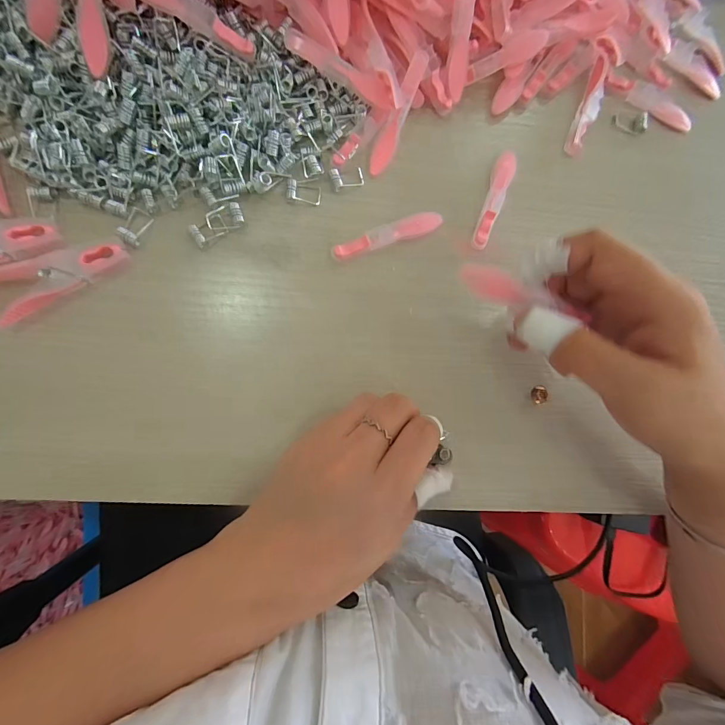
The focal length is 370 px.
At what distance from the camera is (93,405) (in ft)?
0.739

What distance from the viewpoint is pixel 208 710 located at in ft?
0.502

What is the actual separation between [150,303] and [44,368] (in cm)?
7.0

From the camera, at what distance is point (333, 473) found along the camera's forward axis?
172 mm

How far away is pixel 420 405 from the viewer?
244 millimetres

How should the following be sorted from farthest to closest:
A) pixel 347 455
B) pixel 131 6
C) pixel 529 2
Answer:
pixel 529 2 → pixel 131 6 → pixel 347 455

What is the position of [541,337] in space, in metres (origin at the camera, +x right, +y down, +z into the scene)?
(0.081, -0.011, 0.169)

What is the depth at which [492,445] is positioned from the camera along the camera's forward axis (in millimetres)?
245

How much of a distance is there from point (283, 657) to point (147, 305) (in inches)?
8.24

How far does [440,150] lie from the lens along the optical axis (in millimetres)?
267

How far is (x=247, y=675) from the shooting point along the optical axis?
0.166m

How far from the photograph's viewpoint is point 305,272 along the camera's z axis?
0.245m

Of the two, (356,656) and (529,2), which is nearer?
(356,656)

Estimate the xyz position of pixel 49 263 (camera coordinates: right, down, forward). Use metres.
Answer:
(-0.183, -0.058, 0.219)

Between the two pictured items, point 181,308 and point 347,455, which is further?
point 181,308

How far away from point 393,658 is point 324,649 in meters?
0.035

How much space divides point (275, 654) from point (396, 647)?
61 millimetres

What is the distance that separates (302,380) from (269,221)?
0.107 m

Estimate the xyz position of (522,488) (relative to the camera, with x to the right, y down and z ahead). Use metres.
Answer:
(0.104, 0.082, 0.243)

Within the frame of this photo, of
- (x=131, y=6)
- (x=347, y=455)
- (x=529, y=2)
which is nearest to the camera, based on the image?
(x=347, y=455)

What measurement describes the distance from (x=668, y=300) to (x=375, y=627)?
20.7 cm

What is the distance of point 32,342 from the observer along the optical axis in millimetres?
222
